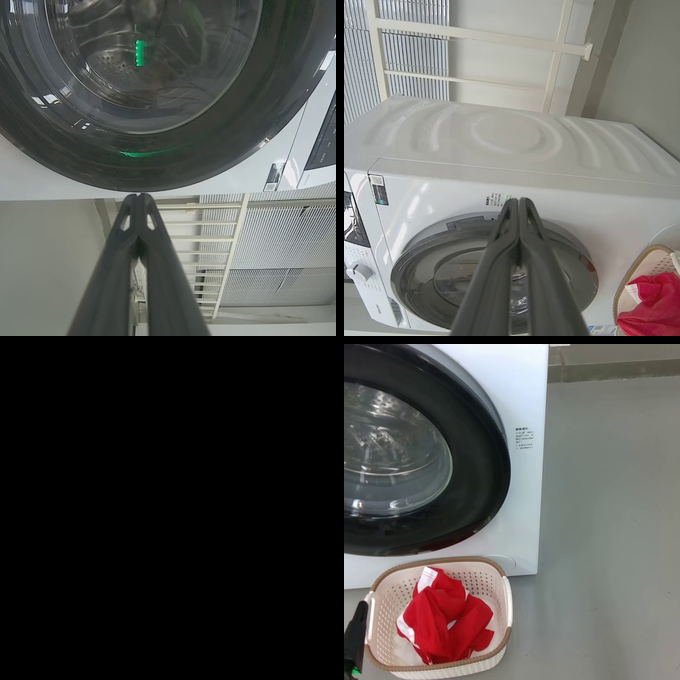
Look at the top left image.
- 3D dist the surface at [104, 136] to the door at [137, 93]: 93mm
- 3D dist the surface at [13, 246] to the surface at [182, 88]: 749mm
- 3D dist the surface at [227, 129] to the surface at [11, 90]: 339mm
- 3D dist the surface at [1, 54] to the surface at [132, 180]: 274mm
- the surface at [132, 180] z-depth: 394mm
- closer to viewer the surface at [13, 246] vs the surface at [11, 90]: the surface at [11, 90]
